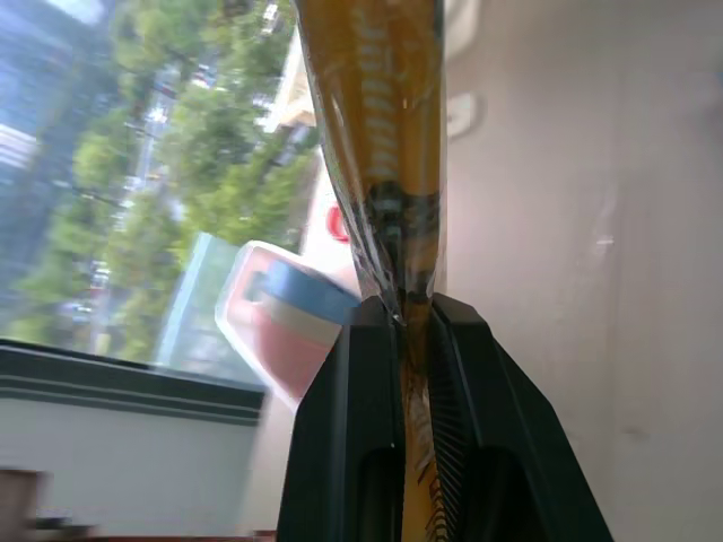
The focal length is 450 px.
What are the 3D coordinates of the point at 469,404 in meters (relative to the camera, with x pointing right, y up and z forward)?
(0.016, -0.019, 0.064)

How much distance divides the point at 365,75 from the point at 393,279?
33 mm

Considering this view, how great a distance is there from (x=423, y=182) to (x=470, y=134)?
364mm

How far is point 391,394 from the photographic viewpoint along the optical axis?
64 mm

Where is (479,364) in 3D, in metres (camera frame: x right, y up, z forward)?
(0.018, -0.014, 0.070)

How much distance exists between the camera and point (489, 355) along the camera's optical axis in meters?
0.072

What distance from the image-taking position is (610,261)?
0.285m

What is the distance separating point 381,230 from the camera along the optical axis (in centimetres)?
7.3

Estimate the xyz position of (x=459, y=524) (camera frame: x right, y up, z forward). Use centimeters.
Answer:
(1.5, -3.9, 6.8)

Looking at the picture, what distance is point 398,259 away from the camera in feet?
0.248

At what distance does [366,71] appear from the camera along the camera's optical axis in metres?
0.064

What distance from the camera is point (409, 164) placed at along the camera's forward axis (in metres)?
0.068

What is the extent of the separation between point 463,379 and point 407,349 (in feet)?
0.063

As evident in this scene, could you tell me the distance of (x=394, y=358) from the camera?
0.069 meters

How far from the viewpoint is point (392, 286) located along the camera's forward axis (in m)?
0.079

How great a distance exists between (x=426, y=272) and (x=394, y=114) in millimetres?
27
